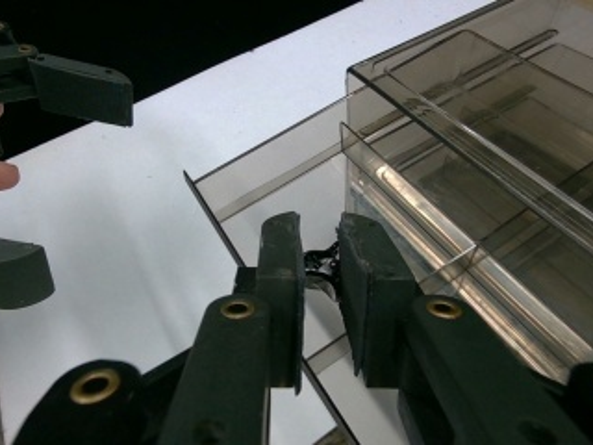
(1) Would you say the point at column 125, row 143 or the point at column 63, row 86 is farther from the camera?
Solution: point at column 125, row 143
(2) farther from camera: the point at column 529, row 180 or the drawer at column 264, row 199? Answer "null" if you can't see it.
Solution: drawer at column 264, row 199
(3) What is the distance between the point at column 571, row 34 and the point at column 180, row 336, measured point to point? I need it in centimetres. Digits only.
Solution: 25.3
